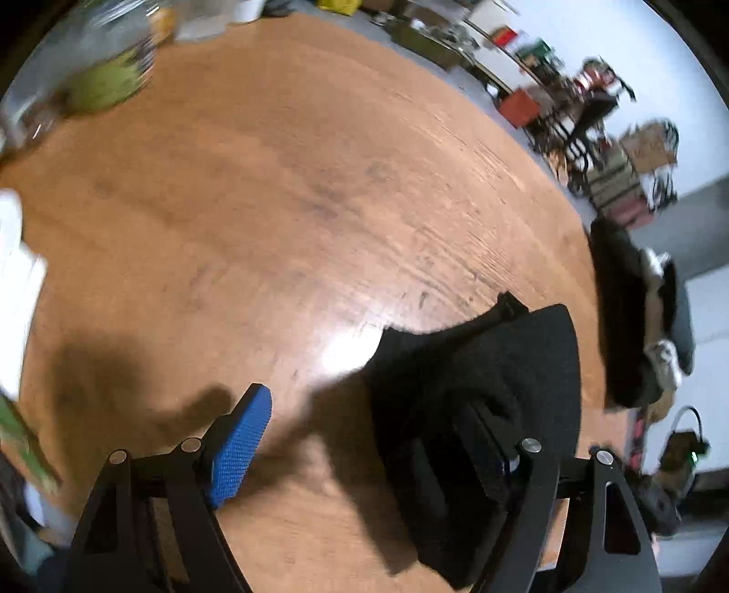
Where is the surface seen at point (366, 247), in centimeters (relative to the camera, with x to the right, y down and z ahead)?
(0.3, -4.8, 21.1)

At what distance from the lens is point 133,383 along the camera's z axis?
12.3 centimetres

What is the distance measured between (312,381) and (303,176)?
0.15 m

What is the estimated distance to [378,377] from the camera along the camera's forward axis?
0.19 metres

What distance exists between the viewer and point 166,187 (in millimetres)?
154

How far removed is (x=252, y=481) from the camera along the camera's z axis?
0.461ft

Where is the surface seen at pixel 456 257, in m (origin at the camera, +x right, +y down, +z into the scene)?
(0.088, -0.050, 0.249)

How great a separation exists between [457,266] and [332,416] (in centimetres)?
16.9

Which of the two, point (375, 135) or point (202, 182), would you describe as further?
point (375, 135)

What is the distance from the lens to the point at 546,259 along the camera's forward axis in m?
0.33

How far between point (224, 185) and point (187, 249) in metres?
0.06

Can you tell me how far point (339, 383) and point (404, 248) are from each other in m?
0.12

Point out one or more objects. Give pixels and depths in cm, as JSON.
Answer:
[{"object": "round orange-brown wooden table", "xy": [283, 219], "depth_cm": 18.8}]

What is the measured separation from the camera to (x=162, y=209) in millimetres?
151

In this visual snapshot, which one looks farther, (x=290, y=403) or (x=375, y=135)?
(x=375, y=135)

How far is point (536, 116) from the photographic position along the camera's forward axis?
1.34 m

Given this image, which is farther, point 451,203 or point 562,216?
point 562,216

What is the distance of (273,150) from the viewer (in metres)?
0.20
